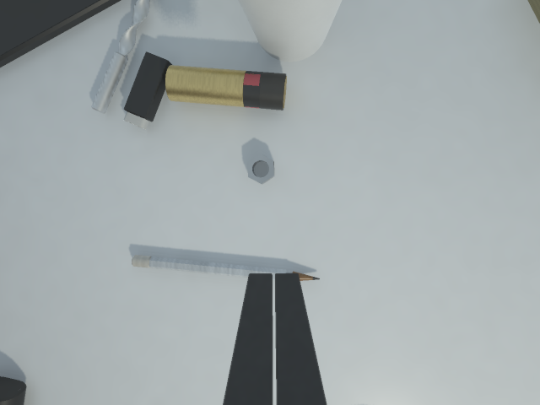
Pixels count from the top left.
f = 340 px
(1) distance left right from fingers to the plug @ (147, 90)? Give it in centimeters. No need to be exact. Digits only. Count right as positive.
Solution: -8
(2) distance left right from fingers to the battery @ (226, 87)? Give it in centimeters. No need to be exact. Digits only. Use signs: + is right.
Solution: -3
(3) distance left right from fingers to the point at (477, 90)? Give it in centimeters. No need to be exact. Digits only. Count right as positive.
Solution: 12
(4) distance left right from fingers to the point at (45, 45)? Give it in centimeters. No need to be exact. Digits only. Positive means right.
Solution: -15
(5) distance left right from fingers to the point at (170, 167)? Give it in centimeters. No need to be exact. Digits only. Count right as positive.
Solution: -7
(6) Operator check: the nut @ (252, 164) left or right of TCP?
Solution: left
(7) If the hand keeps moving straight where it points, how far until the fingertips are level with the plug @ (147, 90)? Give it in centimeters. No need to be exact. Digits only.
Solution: 12
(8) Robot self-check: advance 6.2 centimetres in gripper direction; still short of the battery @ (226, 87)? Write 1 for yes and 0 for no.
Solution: 1
